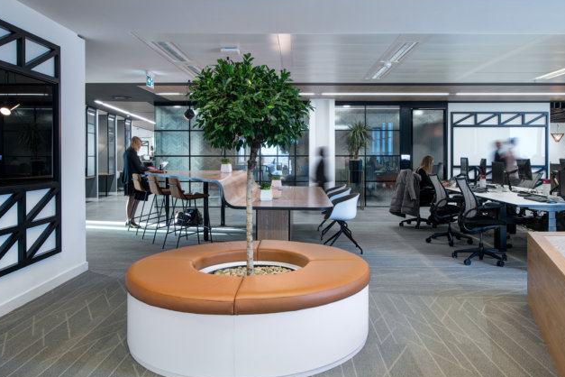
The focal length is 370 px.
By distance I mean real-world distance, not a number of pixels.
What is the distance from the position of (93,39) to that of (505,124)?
1083 centimetres

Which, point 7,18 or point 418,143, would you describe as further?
point 418,143

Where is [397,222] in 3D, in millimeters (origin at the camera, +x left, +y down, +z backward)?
(-2507, 714, -8034)

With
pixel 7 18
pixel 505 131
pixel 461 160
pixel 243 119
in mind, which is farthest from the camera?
pixel 505 131

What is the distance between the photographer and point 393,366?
249cm

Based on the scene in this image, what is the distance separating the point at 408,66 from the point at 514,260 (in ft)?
11.4

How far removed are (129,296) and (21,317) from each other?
1.54m

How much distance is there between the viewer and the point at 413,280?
13.9ft

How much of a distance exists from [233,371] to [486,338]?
6.29ft

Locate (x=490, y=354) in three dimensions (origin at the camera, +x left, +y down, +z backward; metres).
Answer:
(-1.46, 1.15, -2.63)

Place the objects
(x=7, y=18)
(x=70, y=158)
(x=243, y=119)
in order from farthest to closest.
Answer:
(x=70, y=158) > (x=7, y=18) > (x=243, y=119)

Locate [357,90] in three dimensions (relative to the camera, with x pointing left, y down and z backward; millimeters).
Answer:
(-1789, -2335, -8649)

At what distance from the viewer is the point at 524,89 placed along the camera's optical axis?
827 cm

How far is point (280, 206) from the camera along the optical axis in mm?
4316

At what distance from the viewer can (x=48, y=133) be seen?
3.87 meters

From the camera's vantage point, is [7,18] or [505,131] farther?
[505,131]

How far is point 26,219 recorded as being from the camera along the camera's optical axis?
366 centimetres

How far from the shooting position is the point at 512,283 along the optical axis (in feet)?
13.4

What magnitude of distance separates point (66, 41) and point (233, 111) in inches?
122

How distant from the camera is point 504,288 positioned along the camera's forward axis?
3.93 meters

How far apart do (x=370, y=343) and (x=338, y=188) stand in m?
3.96

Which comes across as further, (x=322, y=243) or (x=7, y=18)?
(x=322, y=243)

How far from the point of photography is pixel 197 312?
7.13ft
